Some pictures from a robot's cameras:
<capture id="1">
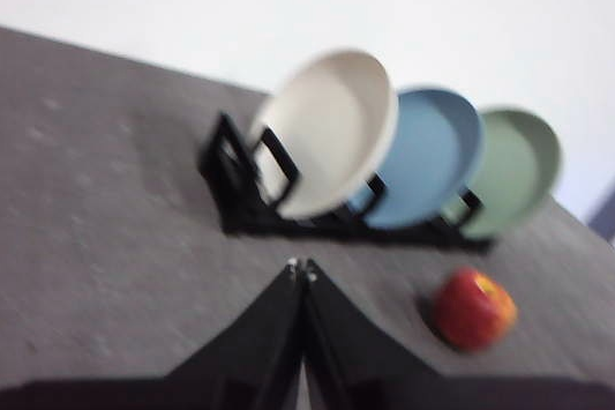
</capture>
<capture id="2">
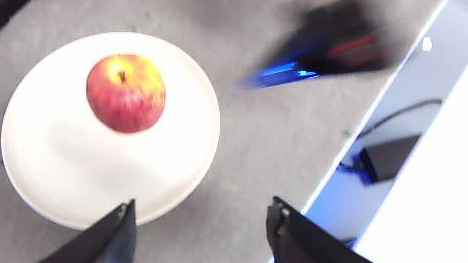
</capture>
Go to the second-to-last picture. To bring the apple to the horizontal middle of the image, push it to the left.
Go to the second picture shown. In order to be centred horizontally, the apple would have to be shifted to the right.
